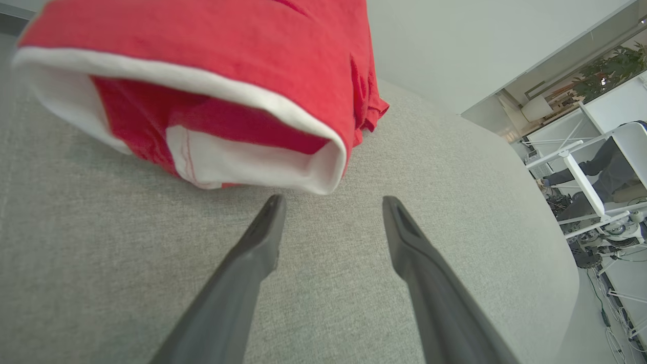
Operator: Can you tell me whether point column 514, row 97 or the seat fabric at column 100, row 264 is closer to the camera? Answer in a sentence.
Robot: From the camera's viewpoint, the closer of point column 514, row 97 and the seat fabric at column 100, row 264 is the seat fabric at column 100, row 264.
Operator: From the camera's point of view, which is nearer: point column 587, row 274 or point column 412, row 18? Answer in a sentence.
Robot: In the depth comparison of point column 587, row 274 and point column 412, row 18, the closer one is point column 412, row 18.
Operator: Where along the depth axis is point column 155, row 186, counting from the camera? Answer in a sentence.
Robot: The estimated depth of point column 155, row 186 from the camera is 137 millimetres.
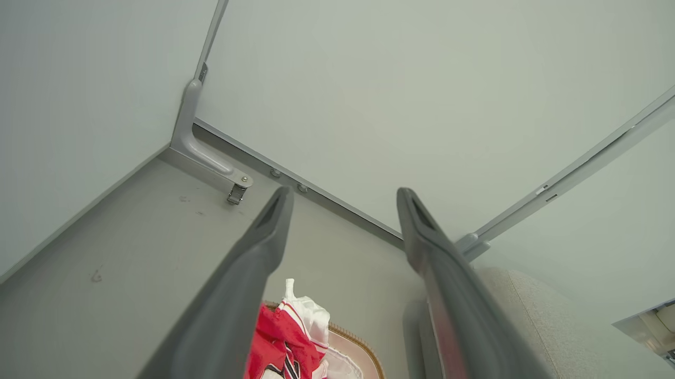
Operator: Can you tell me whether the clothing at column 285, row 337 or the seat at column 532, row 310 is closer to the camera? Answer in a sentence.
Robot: From the camera's viewpoint, the closer of the clothing at column 285, row 337 and the seat at column 532, row 310 is the clothing.
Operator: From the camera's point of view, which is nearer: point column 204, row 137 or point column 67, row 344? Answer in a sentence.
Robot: In the depth comparison of point column 204, row 137 and point column 67, row 344, the closer one is point column 67, row 344.
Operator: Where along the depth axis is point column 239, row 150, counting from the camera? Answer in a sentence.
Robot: The estimated depth of point column 239, row 150 from the camera is 832 millimetres.
